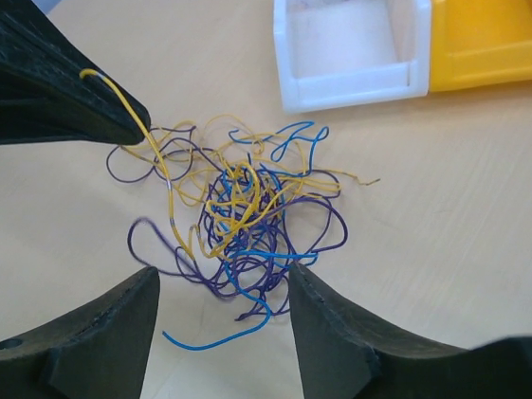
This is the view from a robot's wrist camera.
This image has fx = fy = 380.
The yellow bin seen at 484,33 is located 36.6 cm from the end effector's fingertips.
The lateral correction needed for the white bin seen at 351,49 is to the right.
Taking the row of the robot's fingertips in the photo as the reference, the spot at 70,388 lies below it.
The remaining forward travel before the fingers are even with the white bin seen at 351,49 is 30.1 cm.
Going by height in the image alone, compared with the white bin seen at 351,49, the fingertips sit lower.
